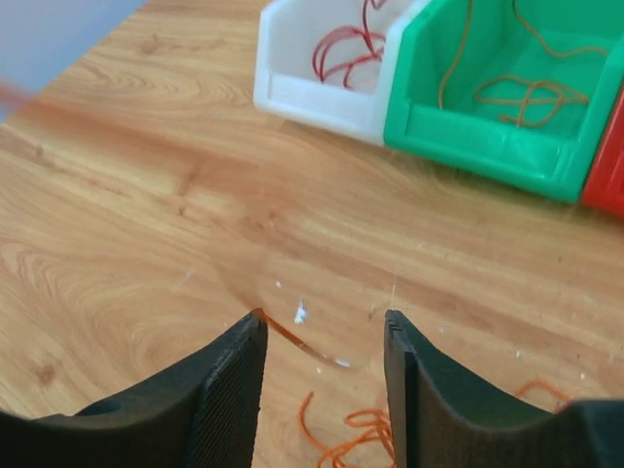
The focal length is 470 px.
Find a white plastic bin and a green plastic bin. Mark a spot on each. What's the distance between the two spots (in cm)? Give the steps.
White plastic bin: at (293, 96), depth: about 33.7 cm
Green plastic bin: at (536, 159), depth: about 24.4 cm
Difference across the image: about 15.1 cm
Depth difference = 33.7 - 24.4 = 9.3 cm
Straight-line distance = sqrt(difference across the image^2 + depth difference^2) = sqrt(15.1^2 + 9.3^2) = 17.7 cm
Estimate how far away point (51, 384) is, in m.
0.30
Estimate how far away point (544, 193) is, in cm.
24.7
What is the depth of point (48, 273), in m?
0.36
